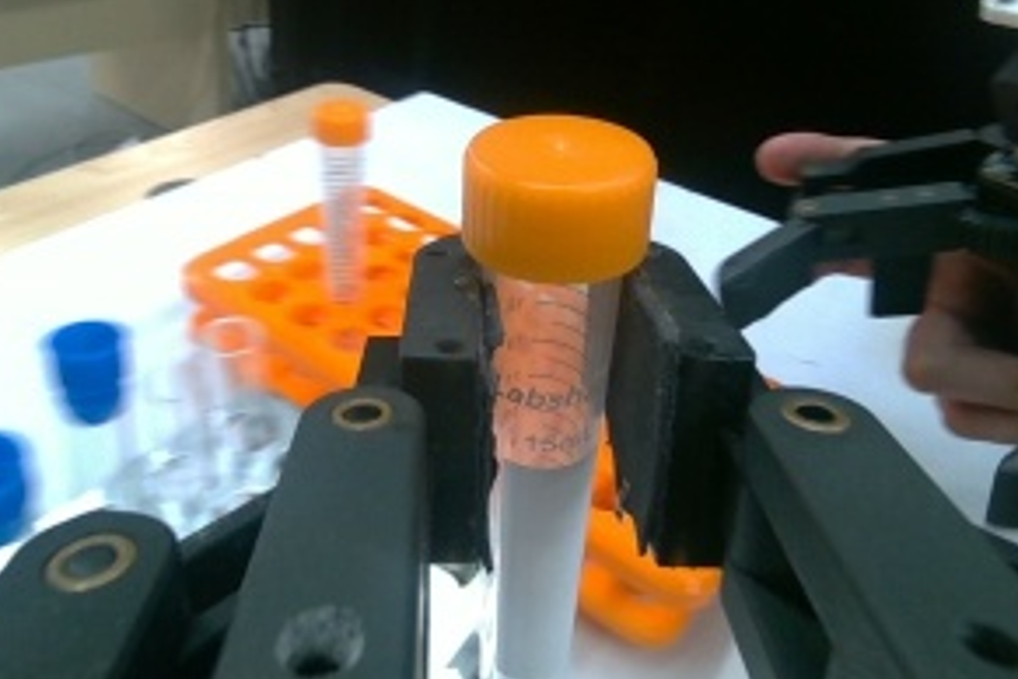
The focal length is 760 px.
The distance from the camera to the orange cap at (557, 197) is 8 centimeters.
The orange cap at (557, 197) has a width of 2 centimeters.
